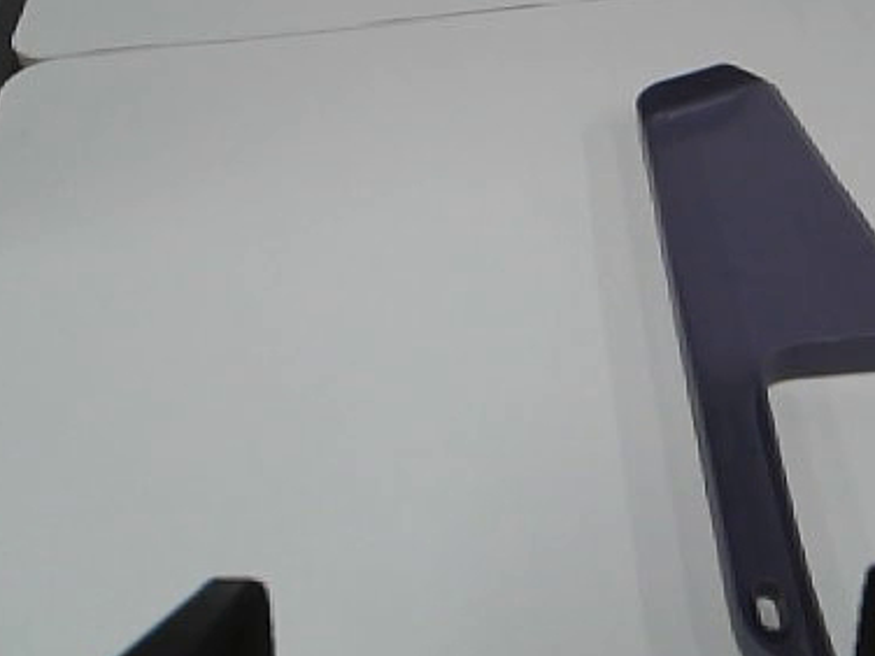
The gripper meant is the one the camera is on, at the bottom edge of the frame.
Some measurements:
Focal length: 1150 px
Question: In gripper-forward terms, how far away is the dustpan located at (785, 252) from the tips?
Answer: 40.0 cm.

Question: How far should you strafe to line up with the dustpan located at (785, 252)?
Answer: 10.9 cm right.

